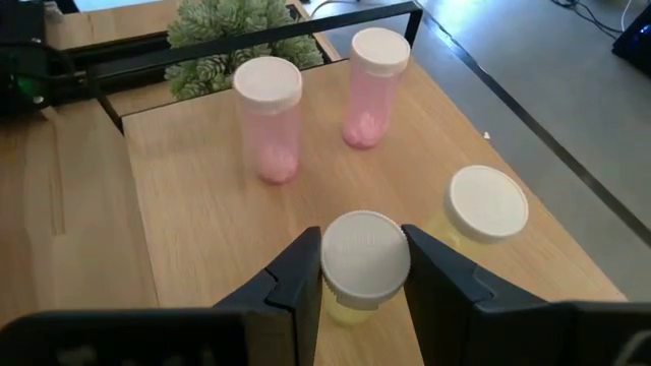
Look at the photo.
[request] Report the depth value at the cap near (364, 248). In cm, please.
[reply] 9.5 cm
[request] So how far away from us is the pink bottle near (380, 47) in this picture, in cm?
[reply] 14.6 cm
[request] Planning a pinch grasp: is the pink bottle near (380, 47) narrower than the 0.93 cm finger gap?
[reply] No
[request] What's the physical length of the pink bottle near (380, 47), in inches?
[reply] 2.5 in
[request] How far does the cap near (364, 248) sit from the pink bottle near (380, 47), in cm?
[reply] 9.5 cm
